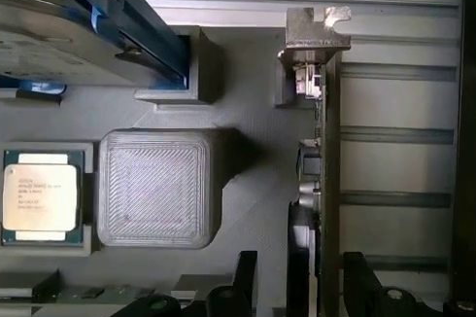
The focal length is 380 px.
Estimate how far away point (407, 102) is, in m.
0.238
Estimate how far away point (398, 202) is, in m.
0.237
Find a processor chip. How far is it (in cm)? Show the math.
Pixel: (40, 195)
Edges: (3, 199), (76, 201)
Span in the image = √((76 - 3)² + (201 - 199)²) = 73 px
Real span ≈ 4.2 cm
Depth = focal length · real span / span in the image = 380 · 4.2 / 73 = 21.9 cm
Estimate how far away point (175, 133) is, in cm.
9.2
